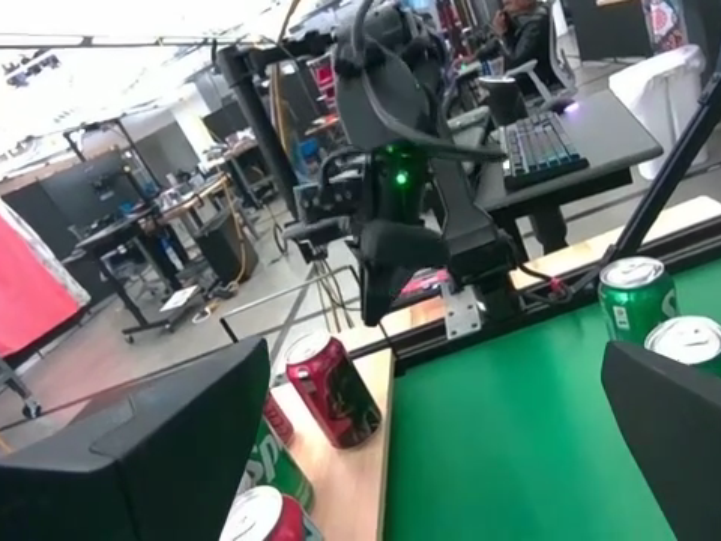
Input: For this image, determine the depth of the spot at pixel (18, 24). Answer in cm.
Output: 337.4 cm
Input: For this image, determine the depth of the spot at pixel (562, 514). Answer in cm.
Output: 39.5 cm
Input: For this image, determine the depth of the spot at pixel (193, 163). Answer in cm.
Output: 530.5 cm
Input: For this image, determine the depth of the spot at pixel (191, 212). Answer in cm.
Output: 466.1 cm
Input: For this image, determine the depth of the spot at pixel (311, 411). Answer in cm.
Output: 51.6 cm
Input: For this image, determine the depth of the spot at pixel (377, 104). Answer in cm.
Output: 33.6 cm
